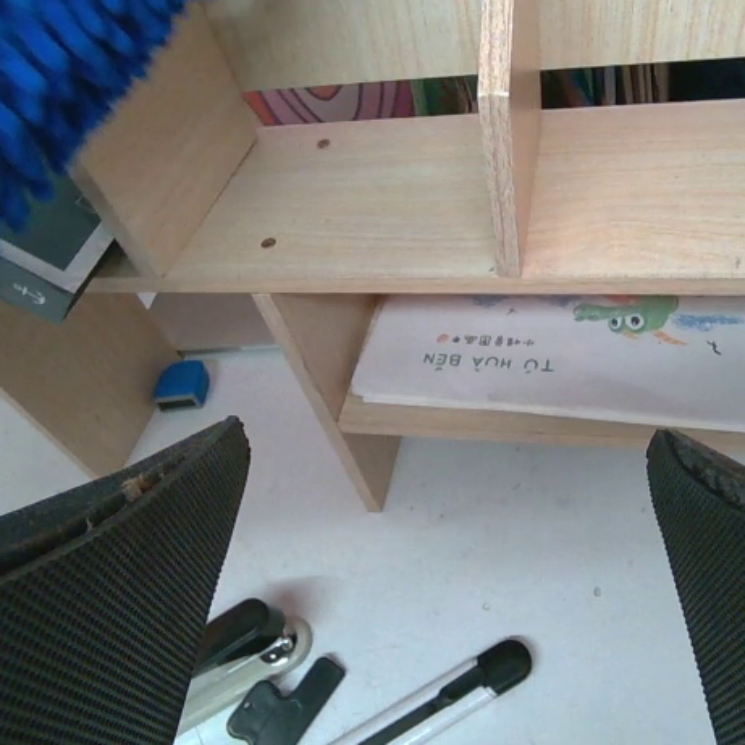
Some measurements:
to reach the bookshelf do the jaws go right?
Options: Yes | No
Yes
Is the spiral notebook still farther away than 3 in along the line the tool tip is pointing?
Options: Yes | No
Yes
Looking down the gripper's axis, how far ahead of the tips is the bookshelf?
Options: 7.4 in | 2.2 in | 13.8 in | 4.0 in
7.4 in
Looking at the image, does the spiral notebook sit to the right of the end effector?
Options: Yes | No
Yes
